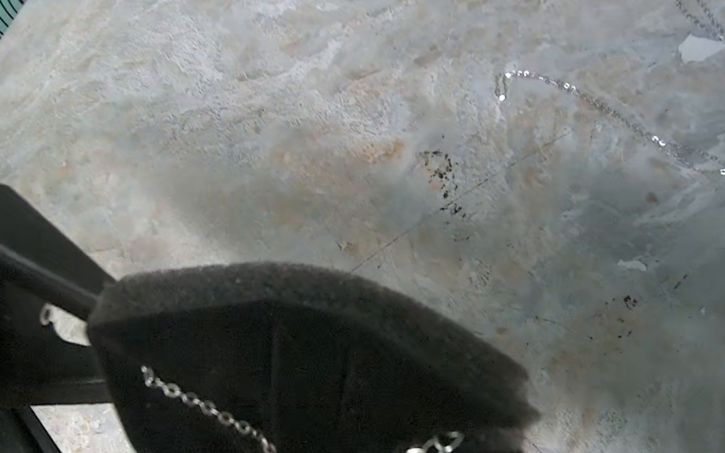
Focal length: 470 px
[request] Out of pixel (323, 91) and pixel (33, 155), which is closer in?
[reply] pixel (323, 91)
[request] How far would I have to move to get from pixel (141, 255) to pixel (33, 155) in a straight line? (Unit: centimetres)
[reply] 16.4
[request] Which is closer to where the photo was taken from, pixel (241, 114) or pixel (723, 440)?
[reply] pixel (723, 440)
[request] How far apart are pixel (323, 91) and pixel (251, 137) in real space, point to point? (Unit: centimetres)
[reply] 5.8
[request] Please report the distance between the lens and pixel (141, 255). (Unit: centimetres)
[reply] 31.8
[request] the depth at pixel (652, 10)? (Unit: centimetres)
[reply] 28.6
